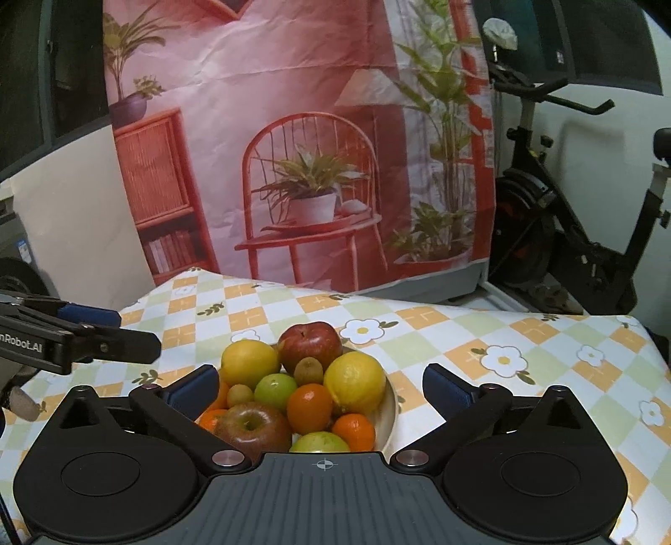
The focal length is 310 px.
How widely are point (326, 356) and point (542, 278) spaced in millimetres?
1173

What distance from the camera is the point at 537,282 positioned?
1071 millimetres

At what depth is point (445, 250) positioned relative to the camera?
1.087m

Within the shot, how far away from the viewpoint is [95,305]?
109.1cm

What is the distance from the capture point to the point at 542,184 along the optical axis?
88.1 centimetres

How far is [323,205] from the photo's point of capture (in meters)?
0.904

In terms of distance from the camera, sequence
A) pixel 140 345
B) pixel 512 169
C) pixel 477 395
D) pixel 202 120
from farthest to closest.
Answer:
pixel 512 169
pixel 202 120
pixel 140 345
pixel 477 395

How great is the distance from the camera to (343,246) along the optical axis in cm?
97.6

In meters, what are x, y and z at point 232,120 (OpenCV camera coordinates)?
(-0.239, -0.463, 0.726)

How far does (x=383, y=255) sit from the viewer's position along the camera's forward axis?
1.030 m

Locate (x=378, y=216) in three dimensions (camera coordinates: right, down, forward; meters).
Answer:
(0.182, -0.244, 0.968)

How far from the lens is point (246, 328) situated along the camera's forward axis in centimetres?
43.2

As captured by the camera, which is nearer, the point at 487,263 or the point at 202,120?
the point at 202,120

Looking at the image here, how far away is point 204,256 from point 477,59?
3.805ft

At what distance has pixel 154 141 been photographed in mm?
682

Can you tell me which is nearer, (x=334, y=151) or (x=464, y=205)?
(x=334, y=151)

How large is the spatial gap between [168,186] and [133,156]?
0.141 m

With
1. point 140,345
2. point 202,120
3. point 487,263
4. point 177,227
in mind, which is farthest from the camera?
point 487,263

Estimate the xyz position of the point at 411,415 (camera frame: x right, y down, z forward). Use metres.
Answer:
(0.083, 0.112, 0.264)

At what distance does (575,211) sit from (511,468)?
4.757 ft

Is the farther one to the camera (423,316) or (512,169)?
(512,169)

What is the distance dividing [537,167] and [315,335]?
1.102 meters

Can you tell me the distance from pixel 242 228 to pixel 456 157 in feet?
2.471
